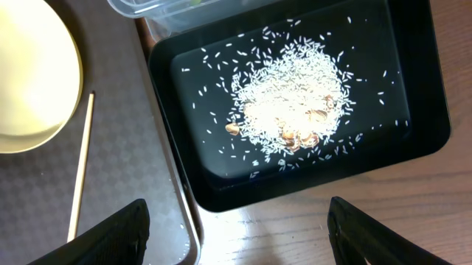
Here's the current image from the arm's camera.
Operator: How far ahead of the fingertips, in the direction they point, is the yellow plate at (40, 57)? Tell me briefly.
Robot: Roughly 20.6 cm ahead of the tips.
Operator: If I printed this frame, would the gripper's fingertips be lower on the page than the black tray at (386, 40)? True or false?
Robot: True.
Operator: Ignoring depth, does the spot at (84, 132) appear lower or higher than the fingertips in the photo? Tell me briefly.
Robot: The spot at (84, 132) is higher in the photo.
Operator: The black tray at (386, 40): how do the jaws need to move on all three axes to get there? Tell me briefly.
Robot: 16.8 cm to the right, 5.4 cm up and 21.1 cm forward.
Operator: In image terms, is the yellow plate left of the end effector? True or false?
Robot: true
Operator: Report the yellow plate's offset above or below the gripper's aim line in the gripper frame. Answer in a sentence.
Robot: Nudge it 3.6 cm up.
